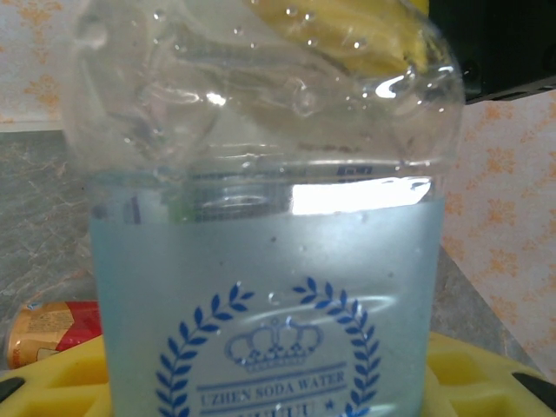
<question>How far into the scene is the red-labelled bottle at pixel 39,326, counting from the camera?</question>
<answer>About 30.3 cm</answer>
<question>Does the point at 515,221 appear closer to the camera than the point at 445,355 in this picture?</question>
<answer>No</answer>
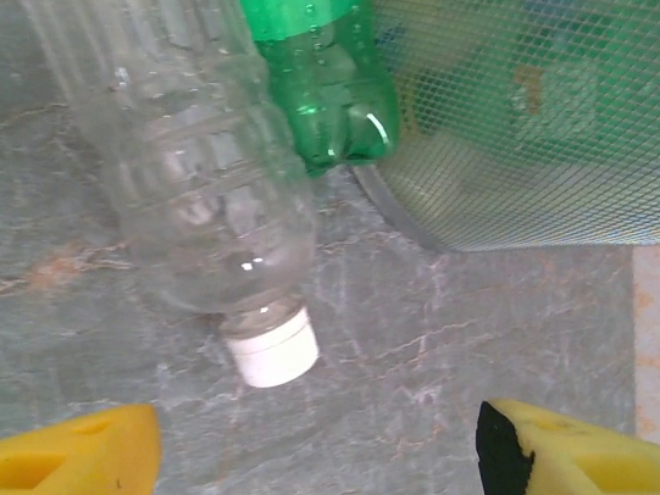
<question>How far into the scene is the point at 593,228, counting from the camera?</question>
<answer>About 21.1 cm</answer>
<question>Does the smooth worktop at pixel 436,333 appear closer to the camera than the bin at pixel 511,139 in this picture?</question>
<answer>No</answer>
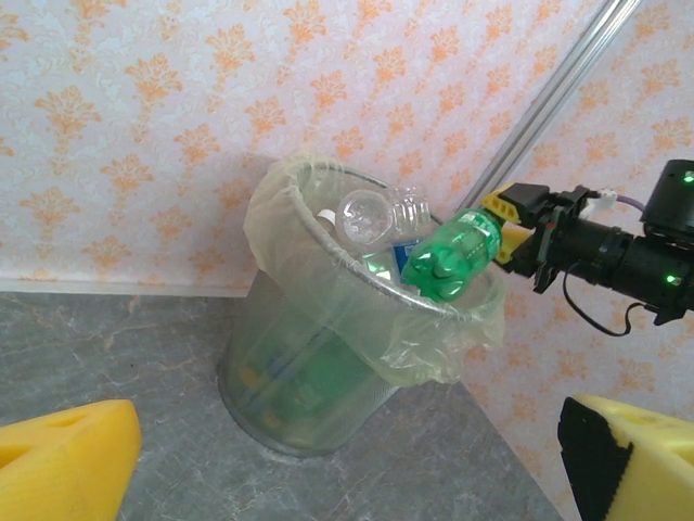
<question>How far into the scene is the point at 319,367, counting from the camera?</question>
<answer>About 42.8 cm</answer>
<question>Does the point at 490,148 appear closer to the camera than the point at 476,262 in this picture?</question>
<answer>No</answer>
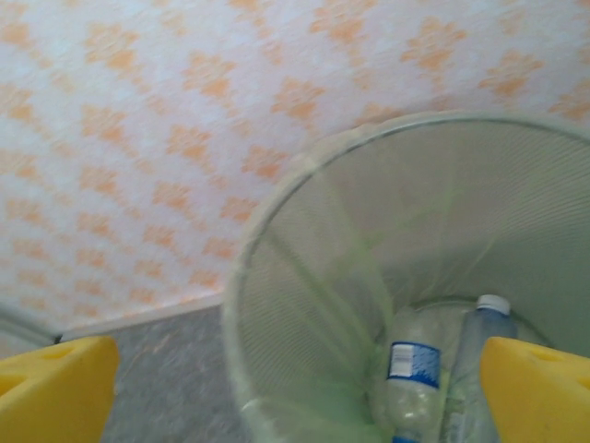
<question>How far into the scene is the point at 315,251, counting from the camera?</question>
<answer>About 33.2 cm</answer>
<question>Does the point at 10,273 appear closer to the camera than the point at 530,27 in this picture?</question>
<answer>No</answer>
